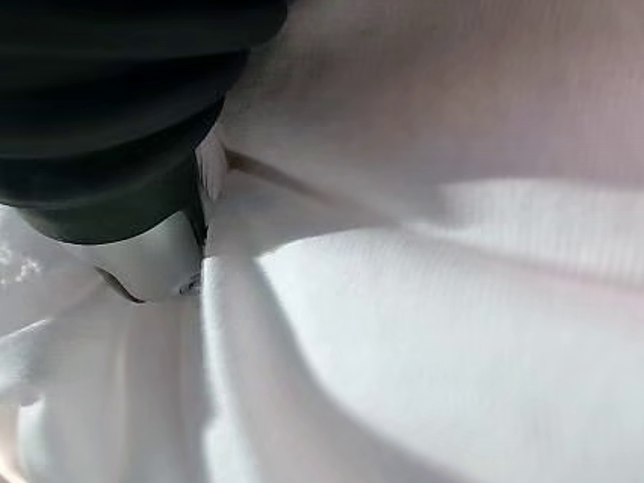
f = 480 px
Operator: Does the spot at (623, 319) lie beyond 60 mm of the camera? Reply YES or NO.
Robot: YES
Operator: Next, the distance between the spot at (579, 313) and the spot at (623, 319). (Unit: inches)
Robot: About 0.3 in, straight-line.
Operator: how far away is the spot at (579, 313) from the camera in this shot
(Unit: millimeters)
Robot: I'd estimate 89 mm.
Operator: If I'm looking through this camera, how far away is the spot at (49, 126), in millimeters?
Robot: 72 mm or so.
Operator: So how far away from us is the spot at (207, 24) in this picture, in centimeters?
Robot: That's 6.5 cm.
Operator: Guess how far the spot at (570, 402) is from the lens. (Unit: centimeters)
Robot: Roughly 8.8 cm.
